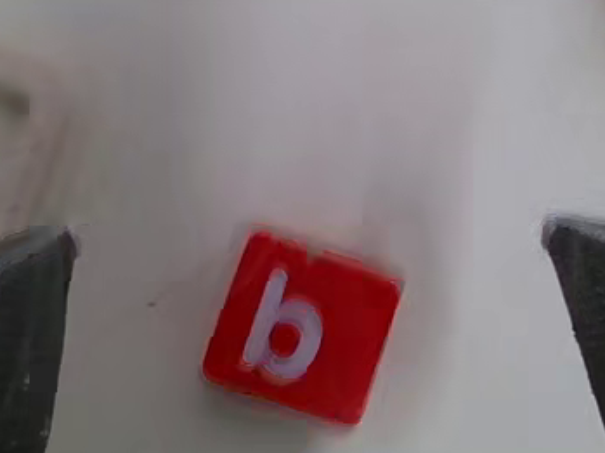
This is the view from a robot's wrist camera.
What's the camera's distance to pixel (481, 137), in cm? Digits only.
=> 14.5
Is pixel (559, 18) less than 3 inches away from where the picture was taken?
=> no
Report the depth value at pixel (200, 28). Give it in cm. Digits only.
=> 14.3
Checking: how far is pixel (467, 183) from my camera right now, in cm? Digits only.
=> 14.2
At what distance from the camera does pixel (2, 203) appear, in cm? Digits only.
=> 12.9
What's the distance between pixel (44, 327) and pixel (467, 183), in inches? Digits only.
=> 3.6
